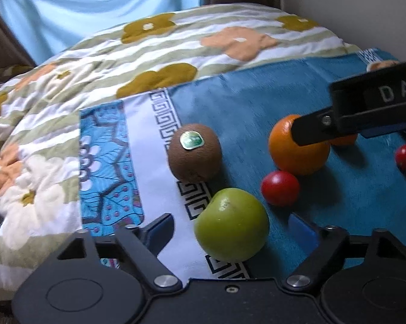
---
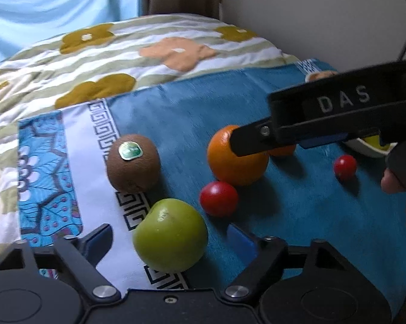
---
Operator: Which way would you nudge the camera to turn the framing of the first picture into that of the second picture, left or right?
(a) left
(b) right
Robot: b
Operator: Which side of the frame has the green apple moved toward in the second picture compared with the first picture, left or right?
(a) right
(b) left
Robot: b
